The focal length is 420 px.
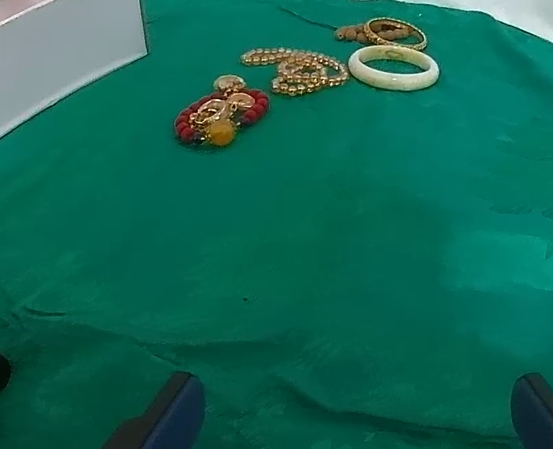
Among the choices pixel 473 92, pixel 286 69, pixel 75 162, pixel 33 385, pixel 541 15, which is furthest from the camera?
pixel 541 15

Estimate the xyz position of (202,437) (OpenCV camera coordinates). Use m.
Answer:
(-0.029, 0.074, 0.133)

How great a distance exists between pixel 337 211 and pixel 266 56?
22.0 cm

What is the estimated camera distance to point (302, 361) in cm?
15.2

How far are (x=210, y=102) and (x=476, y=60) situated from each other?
262 mm

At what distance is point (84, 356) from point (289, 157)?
161 mm

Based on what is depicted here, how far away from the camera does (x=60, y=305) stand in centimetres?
18.1

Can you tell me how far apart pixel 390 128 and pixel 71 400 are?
0.244 metres

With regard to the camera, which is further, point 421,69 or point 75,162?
point 421,69

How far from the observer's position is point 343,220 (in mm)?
207

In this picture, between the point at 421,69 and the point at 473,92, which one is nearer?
the point at 473,92

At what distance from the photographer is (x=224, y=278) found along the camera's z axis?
186 mm

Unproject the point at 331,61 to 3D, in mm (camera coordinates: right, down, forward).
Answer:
(44, -145, 348)

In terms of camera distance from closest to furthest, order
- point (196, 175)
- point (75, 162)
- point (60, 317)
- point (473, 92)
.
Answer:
1. point (60, 317)
2. point (196, 175)
3. point (75, 162)
4. point (473, 92)

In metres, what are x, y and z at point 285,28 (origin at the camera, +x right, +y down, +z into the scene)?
(0.002, -0.222, 0.437)

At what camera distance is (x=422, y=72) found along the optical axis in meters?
0.338

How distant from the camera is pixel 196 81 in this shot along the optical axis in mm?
346

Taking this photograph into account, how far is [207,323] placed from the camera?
0.554 ft

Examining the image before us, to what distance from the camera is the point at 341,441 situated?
128mm

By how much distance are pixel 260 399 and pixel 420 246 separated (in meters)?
0.103

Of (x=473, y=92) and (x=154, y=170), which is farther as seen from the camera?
(x=473, y=92)

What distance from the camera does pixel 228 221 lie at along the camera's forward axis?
8.42 inches

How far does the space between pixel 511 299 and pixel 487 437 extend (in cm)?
6.8
